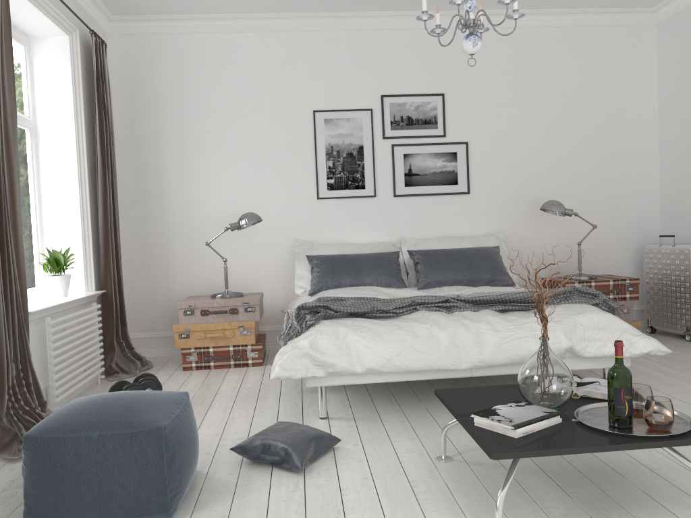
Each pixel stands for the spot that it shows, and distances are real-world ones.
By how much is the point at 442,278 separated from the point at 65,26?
3.45m

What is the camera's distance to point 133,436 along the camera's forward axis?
2.17 m

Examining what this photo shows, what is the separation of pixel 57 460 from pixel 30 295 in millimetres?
2535

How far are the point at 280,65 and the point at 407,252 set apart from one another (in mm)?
2051

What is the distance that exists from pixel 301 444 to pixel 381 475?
0.39 m

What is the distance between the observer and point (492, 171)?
18.5ft

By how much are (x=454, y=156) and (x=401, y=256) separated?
1087 millimetres

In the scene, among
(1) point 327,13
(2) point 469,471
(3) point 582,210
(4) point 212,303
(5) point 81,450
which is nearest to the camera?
(5) point 81,450

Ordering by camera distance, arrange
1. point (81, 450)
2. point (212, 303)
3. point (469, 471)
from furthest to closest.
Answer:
point (212, 303) → point (469, 471) → point (81, 450)

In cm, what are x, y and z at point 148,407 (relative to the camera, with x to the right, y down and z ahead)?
(-77, 58, 233)

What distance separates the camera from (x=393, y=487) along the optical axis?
2.43 m

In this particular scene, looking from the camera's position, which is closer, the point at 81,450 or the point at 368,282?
the point at 81,450

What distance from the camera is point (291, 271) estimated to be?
217 inches

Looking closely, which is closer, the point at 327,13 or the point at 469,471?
the point at 469,471

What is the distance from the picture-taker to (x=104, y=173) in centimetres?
472

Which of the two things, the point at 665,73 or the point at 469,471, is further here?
the point at 665,73

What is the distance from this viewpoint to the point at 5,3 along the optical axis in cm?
323

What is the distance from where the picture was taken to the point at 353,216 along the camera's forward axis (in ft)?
18.2

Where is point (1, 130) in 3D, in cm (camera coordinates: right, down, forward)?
(-182, -68, 316)

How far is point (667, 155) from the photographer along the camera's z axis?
562 centimetres

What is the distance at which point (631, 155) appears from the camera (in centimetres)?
573

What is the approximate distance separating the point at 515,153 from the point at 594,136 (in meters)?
0.79

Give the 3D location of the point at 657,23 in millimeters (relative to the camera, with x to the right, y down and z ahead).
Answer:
(2956, -2228, 5668)
